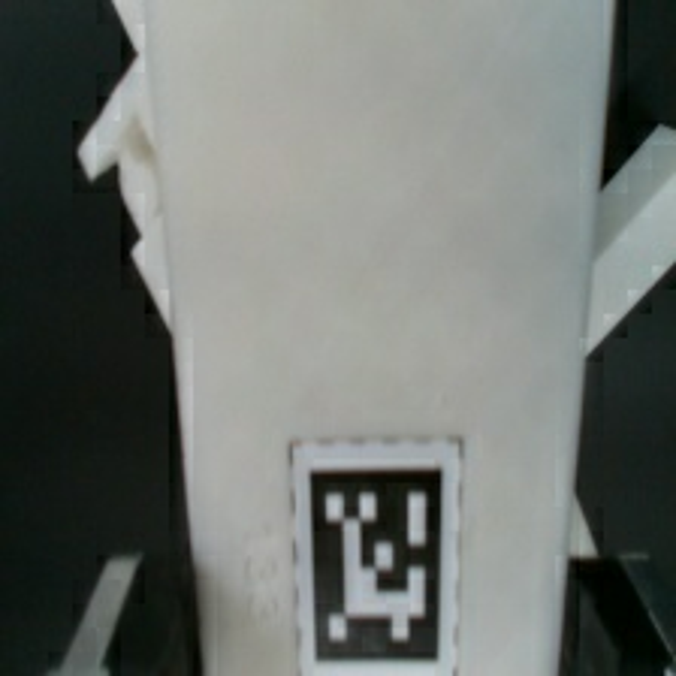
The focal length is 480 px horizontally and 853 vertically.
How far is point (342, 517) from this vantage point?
66 millimetres

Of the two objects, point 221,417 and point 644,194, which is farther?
point 644,194

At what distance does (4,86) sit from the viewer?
0.655 feet

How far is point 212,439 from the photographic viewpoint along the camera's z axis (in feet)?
0.212

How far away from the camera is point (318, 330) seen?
6.2 centimetres

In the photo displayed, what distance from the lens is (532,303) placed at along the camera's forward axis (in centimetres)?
6.1

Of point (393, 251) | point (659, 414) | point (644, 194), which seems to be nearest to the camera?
point (393, 251)

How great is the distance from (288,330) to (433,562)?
0.090ft

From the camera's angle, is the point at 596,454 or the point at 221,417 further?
the point at 596,454

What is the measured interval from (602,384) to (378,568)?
216 millimetres

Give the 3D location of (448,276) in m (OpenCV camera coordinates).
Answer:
(0.013, -0.004, 0.060)

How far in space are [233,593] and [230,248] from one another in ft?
0.093

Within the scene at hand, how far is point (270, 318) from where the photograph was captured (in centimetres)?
6.2

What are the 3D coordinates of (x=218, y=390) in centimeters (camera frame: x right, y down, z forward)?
(-1.6, 0.4, 6.3)

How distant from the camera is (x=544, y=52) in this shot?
0.056 m

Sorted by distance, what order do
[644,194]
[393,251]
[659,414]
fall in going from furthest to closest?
[659,414] → [644,194] → [393,251]

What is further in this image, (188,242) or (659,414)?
(659,414)

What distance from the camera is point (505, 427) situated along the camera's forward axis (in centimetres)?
6.4

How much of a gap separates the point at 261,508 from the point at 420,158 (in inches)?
1.34

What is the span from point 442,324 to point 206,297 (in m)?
0.030

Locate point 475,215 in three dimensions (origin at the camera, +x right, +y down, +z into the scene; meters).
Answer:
(0.016, -0.008, 0.059)

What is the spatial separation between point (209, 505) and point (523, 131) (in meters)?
0.049

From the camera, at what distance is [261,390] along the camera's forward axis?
63 mm
